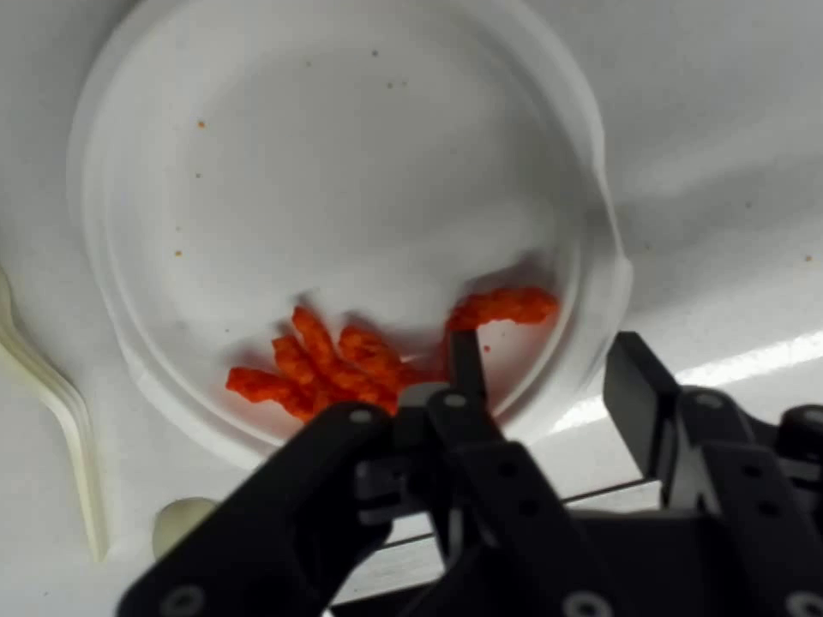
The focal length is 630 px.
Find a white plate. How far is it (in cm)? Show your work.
Pixel: (344, 146)
Edges: (87, 244), (606, 192)
Span in the image = sqrt((606 - 87)^2 + (244 - 192)^2) = 522 px
Physical span ≈ 14.6 cm
Distance = focal length * physical span / span in the image = 630 * 14.6 / 522 = 17.6 cm
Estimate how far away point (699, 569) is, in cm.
8.5
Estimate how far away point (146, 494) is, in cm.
21.9
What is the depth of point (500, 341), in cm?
17.7
